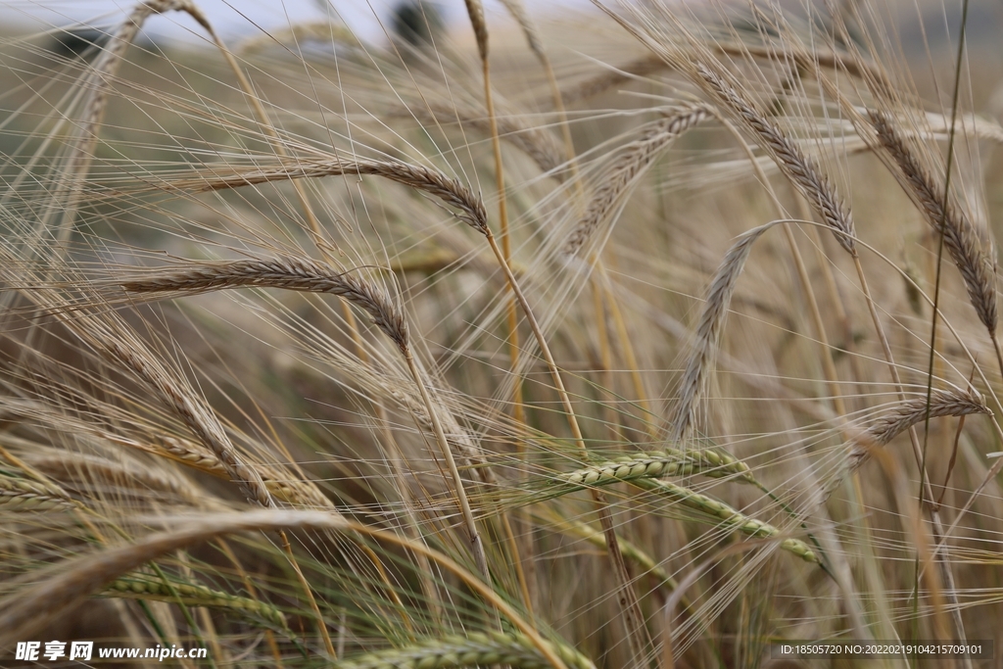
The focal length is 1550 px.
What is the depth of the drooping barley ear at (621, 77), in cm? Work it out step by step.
Endpoints: (562, 97), (661, 60)
Real span ≈ 4.7 cm
Apparent span = √((661 − 562)² + (97 − 60)²) = 106 px
Distance from the camera = focal length × real span ÷ apparent span = 1550 × 4.7 ÷ 106 = 68.7 cm
